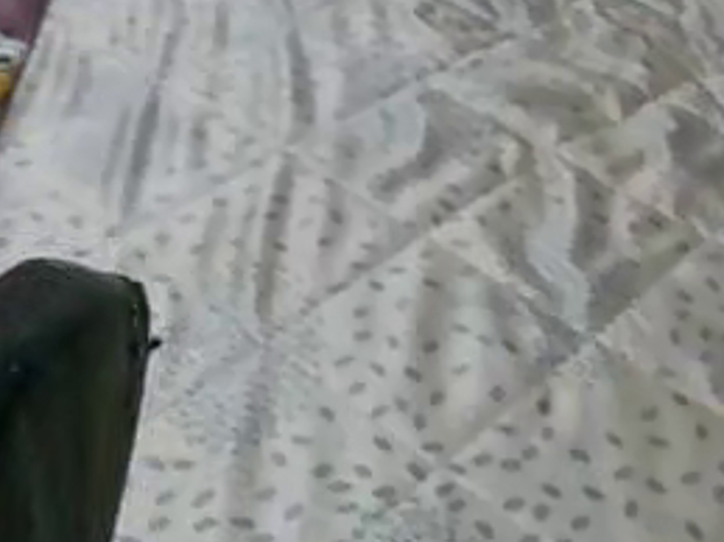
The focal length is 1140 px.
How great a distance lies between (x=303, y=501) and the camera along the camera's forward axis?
405 mm

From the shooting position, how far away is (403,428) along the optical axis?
0.43m

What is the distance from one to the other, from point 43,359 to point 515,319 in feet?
1.34

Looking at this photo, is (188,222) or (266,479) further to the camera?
(188,222)

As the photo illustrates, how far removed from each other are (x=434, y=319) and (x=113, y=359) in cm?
38.4

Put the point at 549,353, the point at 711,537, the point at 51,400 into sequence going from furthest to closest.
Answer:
1. the point at 549,353
2. the point at 711,537
3. the point at 51,400

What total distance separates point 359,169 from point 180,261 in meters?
0.10

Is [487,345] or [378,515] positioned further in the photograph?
[487,345]

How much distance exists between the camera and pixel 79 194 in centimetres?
52.5

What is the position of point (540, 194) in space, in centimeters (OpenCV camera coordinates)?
(8.7, -3.7, 53.9)

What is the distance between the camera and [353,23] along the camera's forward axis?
647 mm

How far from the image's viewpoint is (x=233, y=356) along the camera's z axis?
1.492 feet

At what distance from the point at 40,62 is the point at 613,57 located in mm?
314

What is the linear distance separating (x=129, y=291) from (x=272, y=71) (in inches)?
20.48

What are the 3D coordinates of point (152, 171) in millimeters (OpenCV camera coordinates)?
(-98, -47, 540)

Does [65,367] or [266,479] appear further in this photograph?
[266,479]

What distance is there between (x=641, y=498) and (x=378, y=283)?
14.5 cm

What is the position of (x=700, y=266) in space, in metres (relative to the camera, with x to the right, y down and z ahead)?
(0.154, -0.002, 0.505)

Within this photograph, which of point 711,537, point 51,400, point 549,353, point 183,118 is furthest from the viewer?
point 183,118

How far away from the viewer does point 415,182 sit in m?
0.54

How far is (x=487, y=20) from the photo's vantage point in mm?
657

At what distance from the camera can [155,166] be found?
543 millimetres

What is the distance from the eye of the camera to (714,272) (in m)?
0.50
